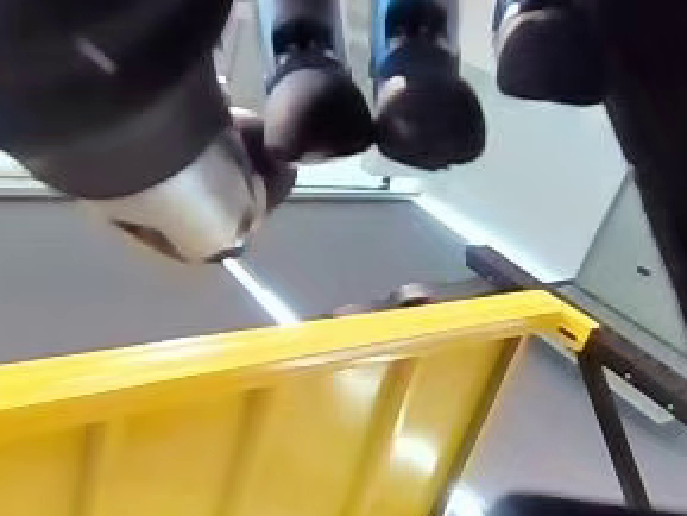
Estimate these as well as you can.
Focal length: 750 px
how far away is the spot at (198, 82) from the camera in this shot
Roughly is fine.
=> 0.08 m
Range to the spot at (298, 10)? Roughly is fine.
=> 0.15 m
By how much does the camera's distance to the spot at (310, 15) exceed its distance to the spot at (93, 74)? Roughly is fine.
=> 0.09 m
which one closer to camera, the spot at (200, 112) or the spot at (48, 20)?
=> The spot at (48, 20)
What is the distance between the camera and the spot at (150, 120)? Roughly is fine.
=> 0.08 m
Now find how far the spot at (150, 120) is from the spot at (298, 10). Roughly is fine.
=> 0.08 m
